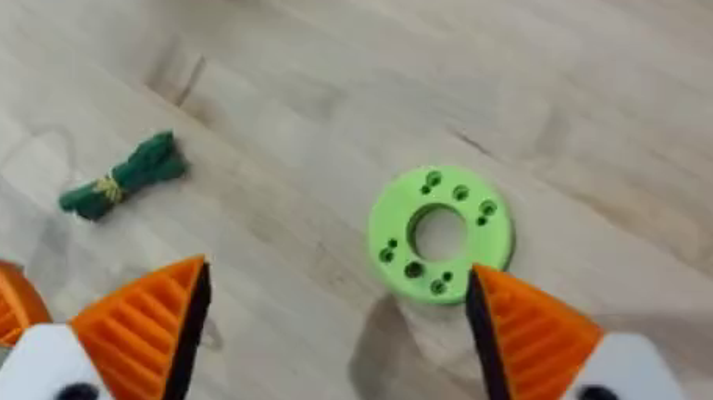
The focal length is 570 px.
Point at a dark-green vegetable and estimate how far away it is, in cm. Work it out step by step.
Pixel: (125, 175)
Edge pixels: (62, 210), (179, 149)
Apparent size = √((179 − 62)² + (210 − 149)²) = 132 px
Actual size ≈ 10.0 cm
Distance = focal length × actual size / apparent size = 570 × 10.0 / 132 = 43.2 cm
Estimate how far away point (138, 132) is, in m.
0.46
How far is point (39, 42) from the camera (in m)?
0.50
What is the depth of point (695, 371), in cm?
31.9
